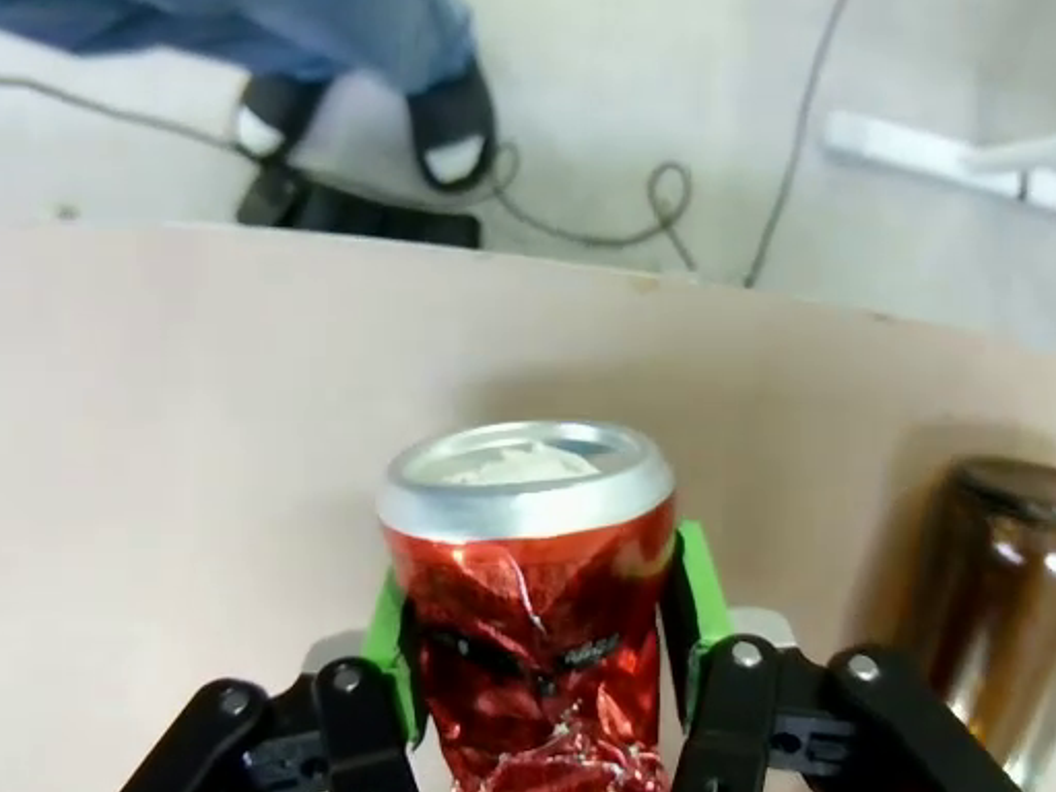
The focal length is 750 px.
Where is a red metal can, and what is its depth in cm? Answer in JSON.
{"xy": [531, 531], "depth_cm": 11.4}
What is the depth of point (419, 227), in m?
0.97
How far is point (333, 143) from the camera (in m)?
0.99
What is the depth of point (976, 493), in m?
0.14
